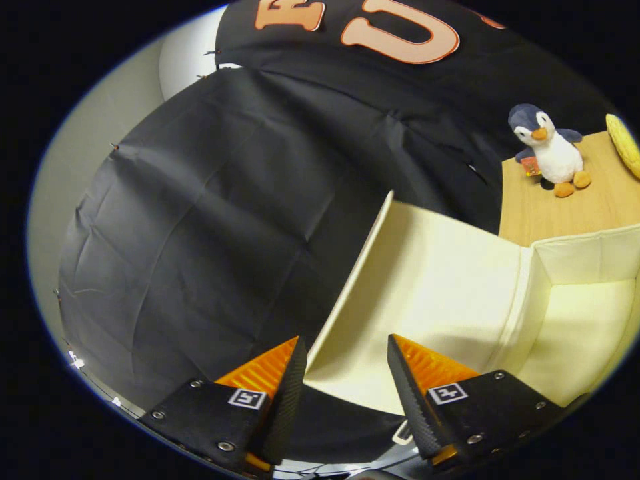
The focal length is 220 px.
need distance point x=499, y=181 to the black cloth wall at x=198, y=233
A. 57.5 cm
B. 200.6 cm
C. 107.4 cm
D. 374.9 cm
C.
How far is point x=499, y=181 from me, looking through this camera?
A. 61.9 cm
B. 35.8 cm
A.
What's the front-to-back distance from the black cloth wall at x=198, y=233 to point x=250, y=110, relative to the camera?
A. 17.9 cm
B. 10.3 cm
B.
Camera distance of point x=181, y=337?
A. 21.0 cm
B. 13.8 cm
C. 48.6 cm
D. 31.9 cm
C.
What's the depth of point x=298, y=148 in this frame?
A. 67.0 cm
B. 47.9 cm
C. 93.8 cm
A.
